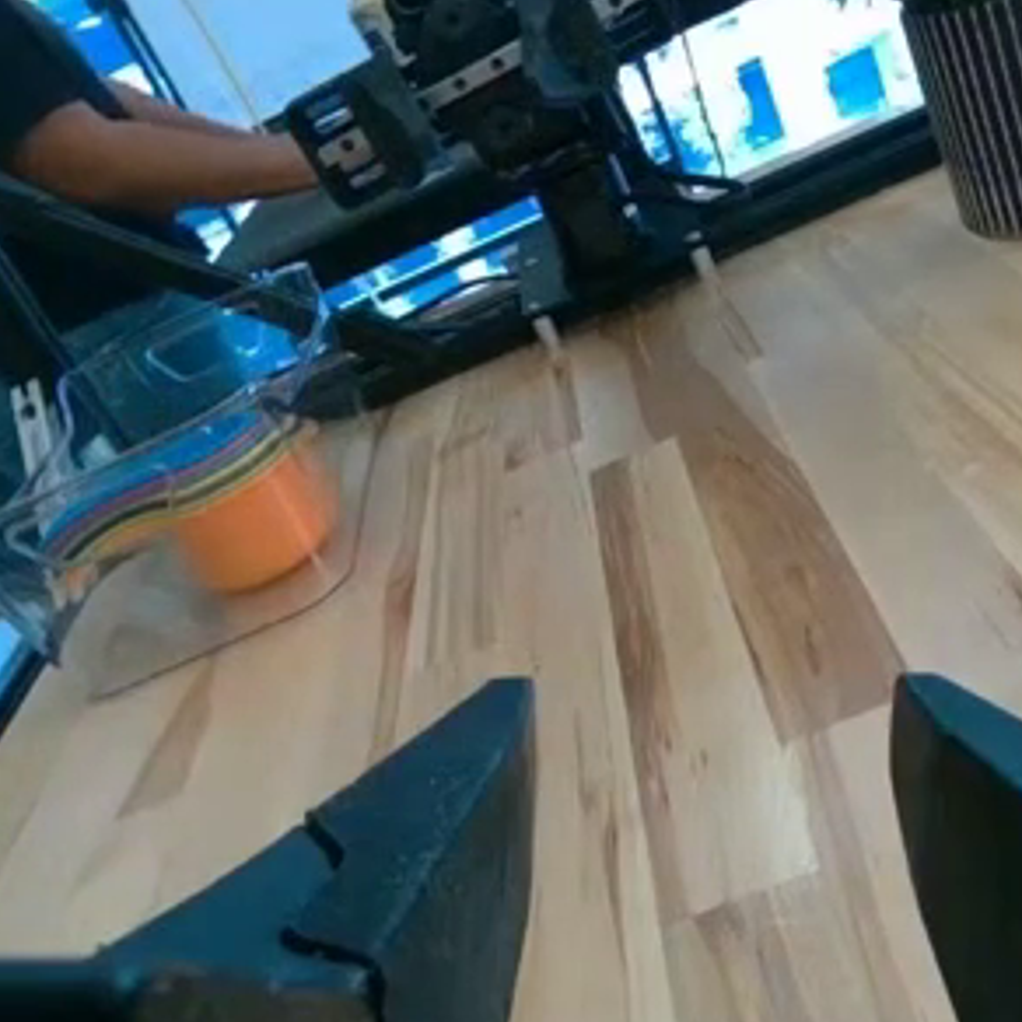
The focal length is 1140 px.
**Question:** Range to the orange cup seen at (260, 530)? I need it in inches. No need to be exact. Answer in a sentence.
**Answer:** The orange cup seen at (260, 530) has a depth from the camera of 20 inches.

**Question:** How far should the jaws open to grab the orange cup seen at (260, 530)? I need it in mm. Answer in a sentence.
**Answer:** The true width of the orange cup seen at (260, 530) is 46 millimetres.

